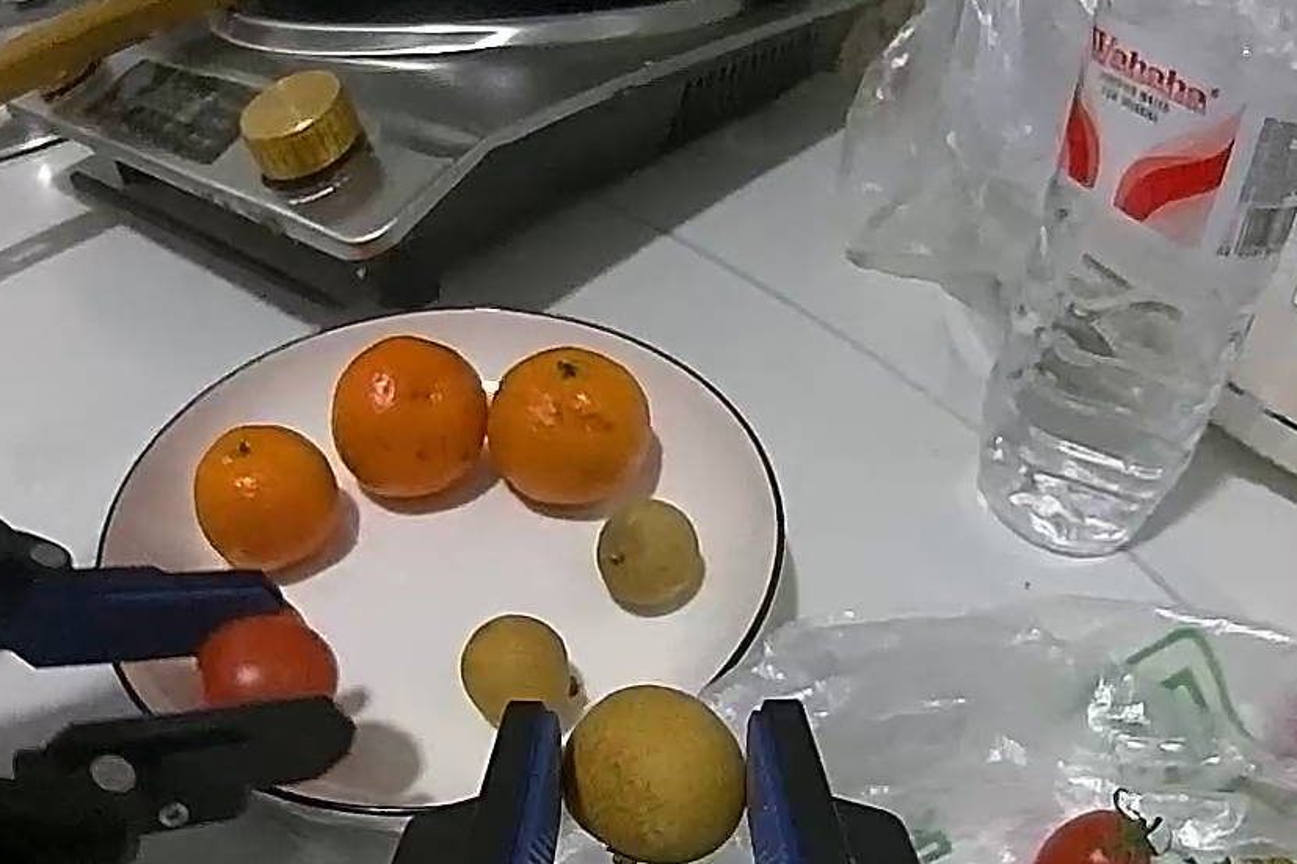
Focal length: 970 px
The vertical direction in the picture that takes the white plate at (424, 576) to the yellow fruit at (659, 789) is down.
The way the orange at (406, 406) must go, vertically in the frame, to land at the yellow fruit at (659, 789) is down.
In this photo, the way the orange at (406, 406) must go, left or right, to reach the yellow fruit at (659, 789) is right.
